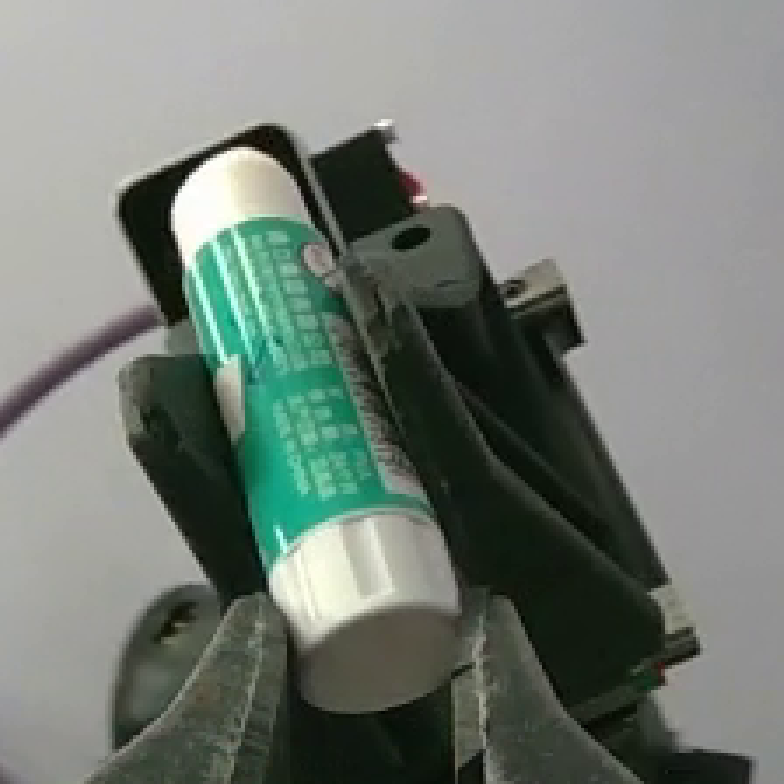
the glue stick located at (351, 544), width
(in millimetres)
~17 mm
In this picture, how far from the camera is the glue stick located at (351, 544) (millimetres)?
~140 mm
